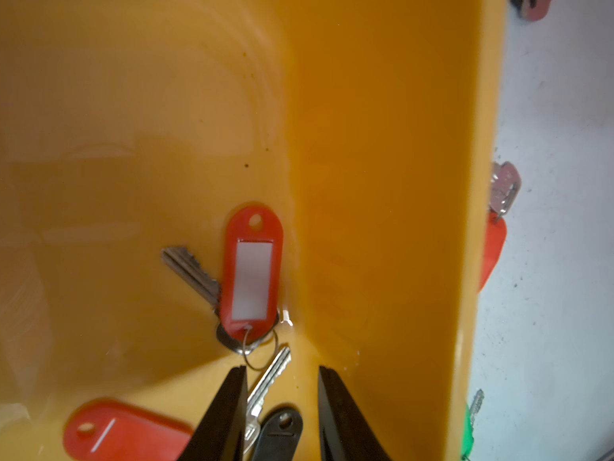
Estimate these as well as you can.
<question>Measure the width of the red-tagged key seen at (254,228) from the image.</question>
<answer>~0.9 inches</answer>
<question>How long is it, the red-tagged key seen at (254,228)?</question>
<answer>~1.9 inches</answer>
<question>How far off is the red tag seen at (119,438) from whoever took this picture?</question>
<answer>~3.9 inches</answer>
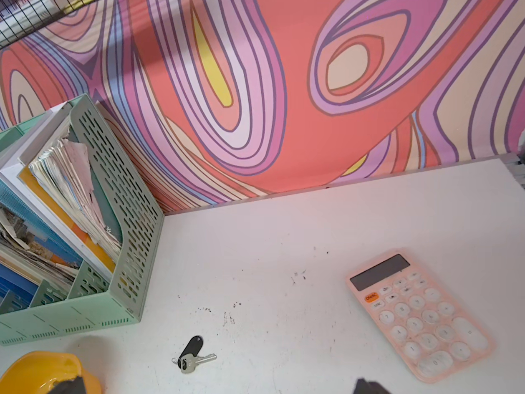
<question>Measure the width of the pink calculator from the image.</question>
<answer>~3.7 inches</answer>
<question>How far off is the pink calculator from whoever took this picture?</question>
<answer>~12.3 inches</answer>
